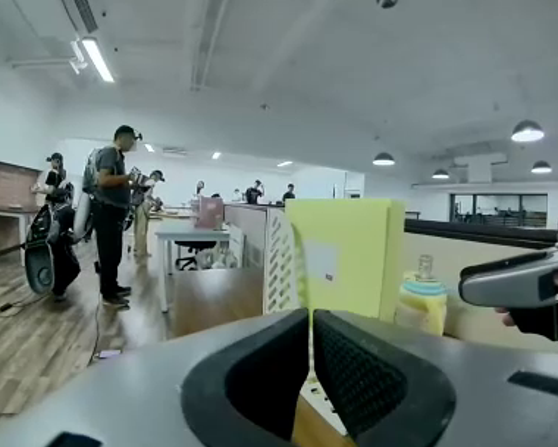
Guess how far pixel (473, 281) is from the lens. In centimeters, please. 14.9
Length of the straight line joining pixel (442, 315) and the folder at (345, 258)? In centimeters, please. 28.3
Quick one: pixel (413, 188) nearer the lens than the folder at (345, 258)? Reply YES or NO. NO
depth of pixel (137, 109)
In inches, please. 157.7
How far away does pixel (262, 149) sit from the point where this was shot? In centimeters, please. 503.3
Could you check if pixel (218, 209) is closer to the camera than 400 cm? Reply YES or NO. YES
